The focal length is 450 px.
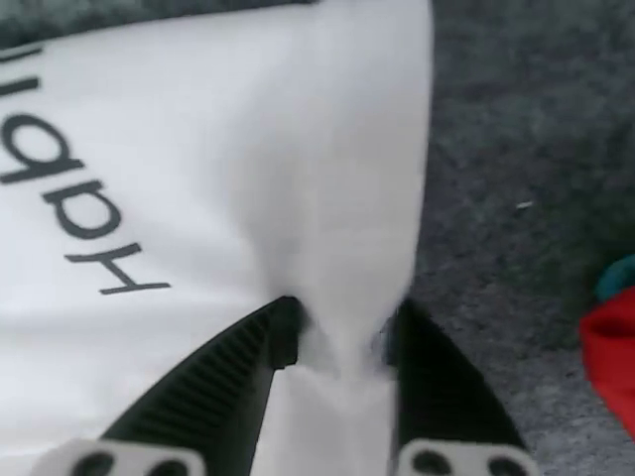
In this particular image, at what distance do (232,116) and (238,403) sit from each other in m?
0.064

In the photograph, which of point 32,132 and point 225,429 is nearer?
point 225,429

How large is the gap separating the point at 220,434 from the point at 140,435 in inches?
0.56

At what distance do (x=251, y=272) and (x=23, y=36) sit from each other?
0.079m

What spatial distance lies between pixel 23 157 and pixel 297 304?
8.1cm

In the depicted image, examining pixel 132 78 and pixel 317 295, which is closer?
pixel 132 78

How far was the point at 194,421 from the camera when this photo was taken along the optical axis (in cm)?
8.6

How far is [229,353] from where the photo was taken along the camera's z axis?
10.5 centimetres

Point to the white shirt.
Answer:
(197,149)

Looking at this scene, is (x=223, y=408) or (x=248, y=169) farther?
(x=248, y=169)

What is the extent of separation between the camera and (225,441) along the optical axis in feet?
0.273

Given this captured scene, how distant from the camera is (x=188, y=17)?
0.327 ft

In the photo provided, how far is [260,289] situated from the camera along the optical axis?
0.132m

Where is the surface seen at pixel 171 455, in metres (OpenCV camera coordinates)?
(-0.026, 0.037, 0.077)

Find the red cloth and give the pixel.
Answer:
[609,362]

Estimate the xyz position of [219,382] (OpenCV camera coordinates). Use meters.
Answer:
(-0.023, 0.031, 0.096)

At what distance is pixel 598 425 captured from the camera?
6.13 inches

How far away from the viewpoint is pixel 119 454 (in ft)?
0.246

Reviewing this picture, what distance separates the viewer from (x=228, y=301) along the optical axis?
13.4 cm
